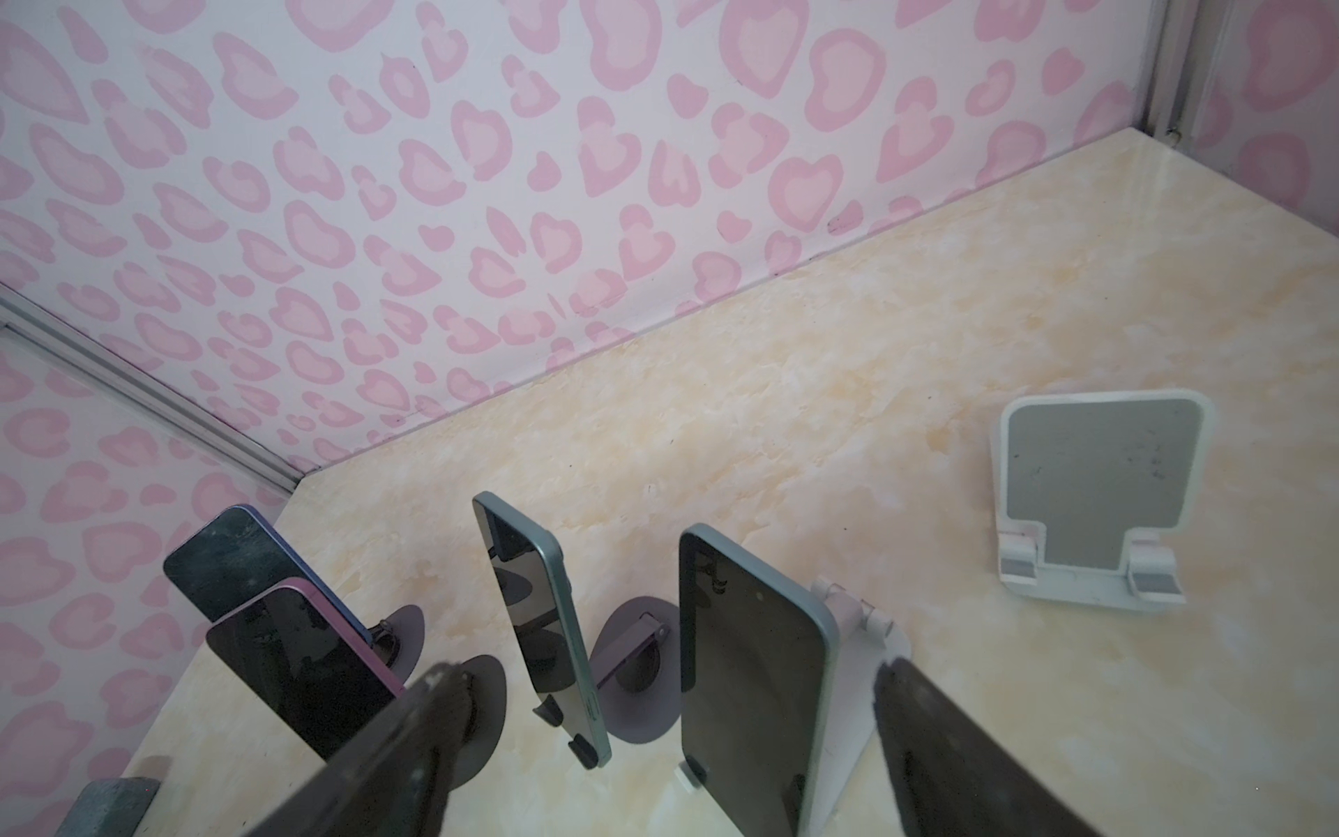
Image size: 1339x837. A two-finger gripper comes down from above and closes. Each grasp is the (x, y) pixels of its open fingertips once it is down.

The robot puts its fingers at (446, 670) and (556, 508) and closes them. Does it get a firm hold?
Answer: Yes

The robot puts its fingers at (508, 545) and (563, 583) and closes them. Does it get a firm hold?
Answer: No

